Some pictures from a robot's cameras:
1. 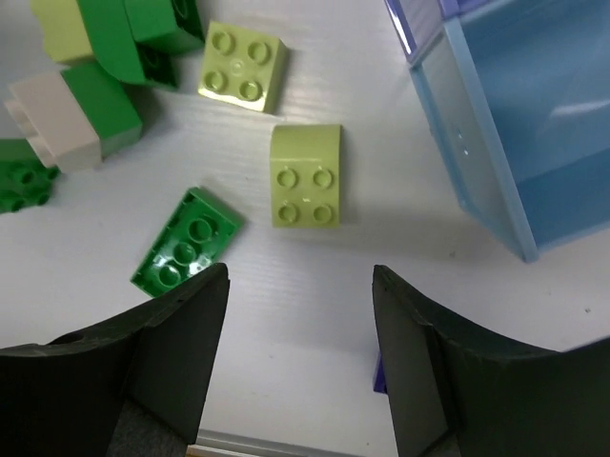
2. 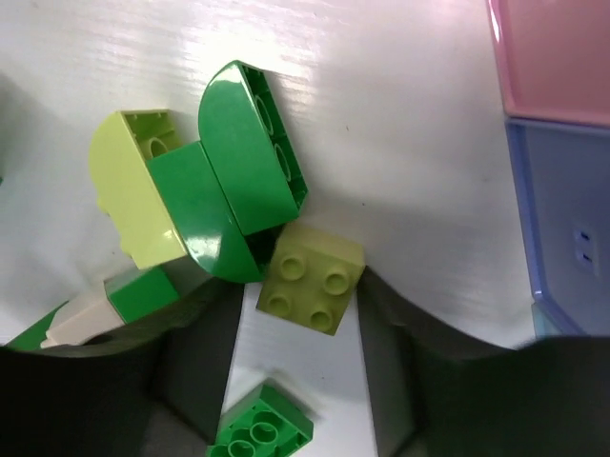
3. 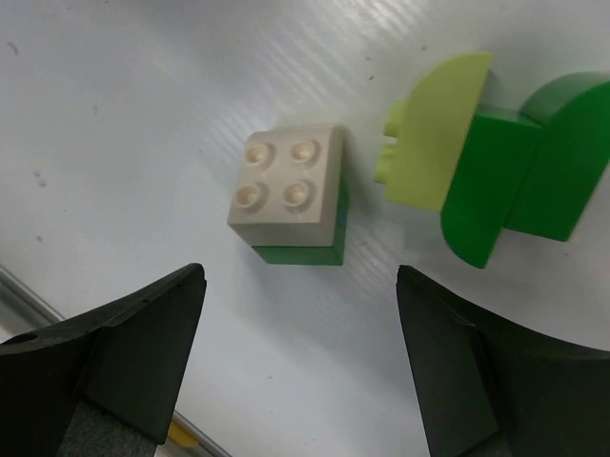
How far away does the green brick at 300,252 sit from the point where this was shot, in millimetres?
129 millimeters.
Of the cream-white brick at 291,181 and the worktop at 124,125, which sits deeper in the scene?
The worktop.
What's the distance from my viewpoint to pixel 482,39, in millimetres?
123 millimeters.
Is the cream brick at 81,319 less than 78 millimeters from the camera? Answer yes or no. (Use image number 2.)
No.
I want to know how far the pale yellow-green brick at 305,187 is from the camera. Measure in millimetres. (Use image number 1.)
171 millimeters.
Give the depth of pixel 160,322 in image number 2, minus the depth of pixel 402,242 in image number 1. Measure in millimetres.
-104 millimeters.
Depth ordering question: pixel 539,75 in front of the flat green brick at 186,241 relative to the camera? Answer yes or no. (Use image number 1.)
Yes.
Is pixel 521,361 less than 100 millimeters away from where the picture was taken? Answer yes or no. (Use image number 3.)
Yes.
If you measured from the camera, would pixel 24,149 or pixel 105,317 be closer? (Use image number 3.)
Pixel 105,317.
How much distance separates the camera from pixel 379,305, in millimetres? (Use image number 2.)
99 millimeters.
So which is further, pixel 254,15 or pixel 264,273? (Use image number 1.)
Pixel 264,273.
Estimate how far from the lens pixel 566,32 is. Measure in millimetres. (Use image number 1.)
158 millimeters.
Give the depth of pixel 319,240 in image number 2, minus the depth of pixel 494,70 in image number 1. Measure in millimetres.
-29 millimeters.
